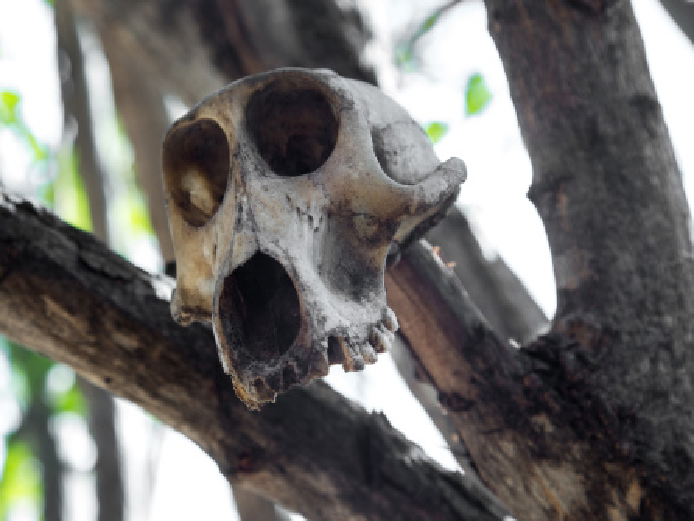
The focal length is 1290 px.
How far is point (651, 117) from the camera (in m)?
0.427
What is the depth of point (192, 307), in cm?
38.1
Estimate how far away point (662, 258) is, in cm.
40.6
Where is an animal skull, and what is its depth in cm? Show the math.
Pixel: (294, 221)
Edges: (257, 405), (329, 72)
Apparent span = sqrt((329 - 257)^2 + (405 - 72)^2) = 341 px
True span: about 9.5 cm
Distance from the camera = focal length * true span / apparent span = 1290 * 9.5 / 341 = 35.9 cm
